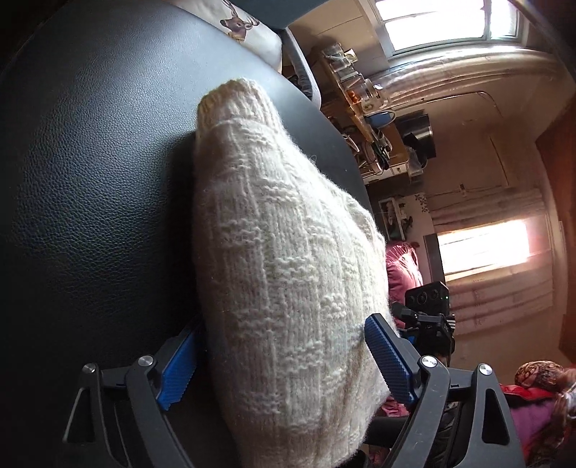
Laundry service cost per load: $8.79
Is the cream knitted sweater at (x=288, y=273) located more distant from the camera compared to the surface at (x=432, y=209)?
no
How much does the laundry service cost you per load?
The laundry service costs $8.79 per load.
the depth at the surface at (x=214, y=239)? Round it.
10 cm
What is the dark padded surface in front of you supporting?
A cream knitted garment is lying on the dark padded surface.
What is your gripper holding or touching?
The cream knitted garment
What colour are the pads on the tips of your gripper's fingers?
Blue
